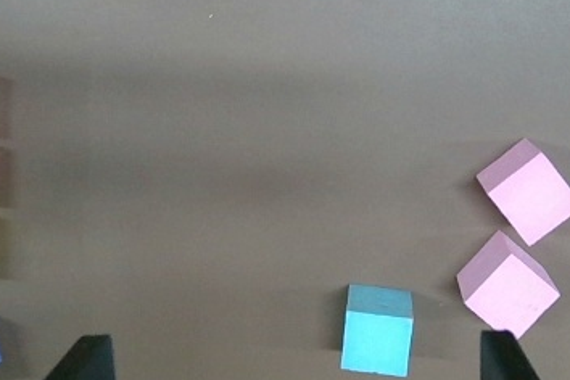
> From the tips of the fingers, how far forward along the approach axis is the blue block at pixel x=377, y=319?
38.2 centimetres.
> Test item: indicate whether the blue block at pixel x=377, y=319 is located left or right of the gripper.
Right.
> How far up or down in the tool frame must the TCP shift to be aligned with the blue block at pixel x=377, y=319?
17.2 centimetres down.
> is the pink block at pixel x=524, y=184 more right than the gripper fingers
Yes.
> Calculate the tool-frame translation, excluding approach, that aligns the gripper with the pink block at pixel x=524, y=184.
17.2 centimetres right, 4.3 centimetres down.
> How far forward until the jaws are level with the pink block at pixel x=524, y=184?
36.5 centimetres.
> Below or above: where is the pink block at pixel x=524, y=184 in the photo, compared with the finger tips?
Above.
